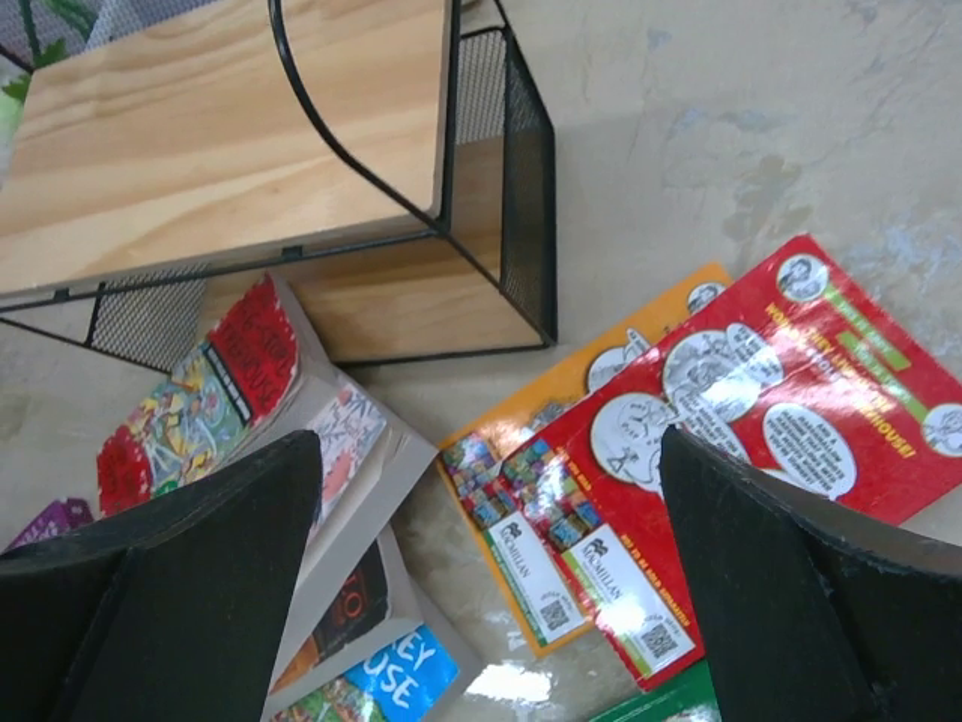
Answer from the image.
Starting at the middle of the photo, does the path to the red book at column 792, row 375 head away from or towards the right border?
Towards

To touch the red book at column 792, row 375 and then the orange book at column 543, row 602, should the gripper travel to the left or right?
Left

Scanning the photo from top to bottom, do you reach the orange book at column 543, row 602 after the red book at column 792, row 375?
Yes

